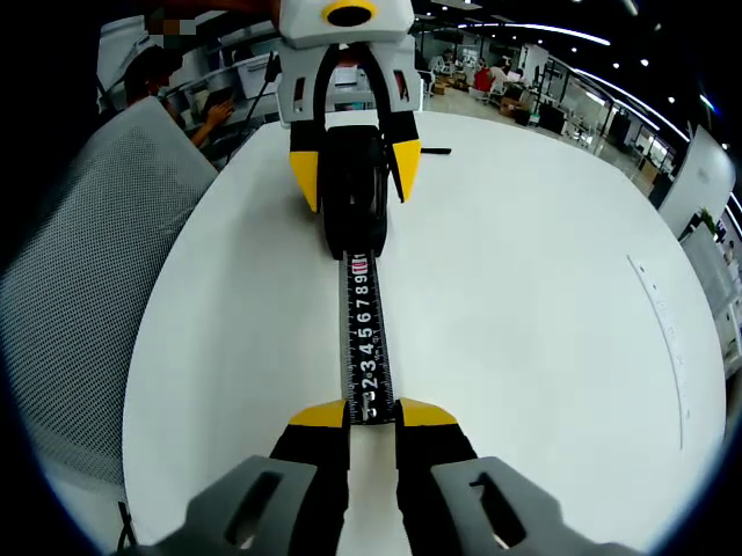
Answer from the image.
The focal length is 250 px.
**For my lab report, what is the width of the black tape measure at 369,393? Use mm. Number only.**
22

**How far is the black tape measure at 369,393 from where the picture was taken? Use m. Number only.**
0.118

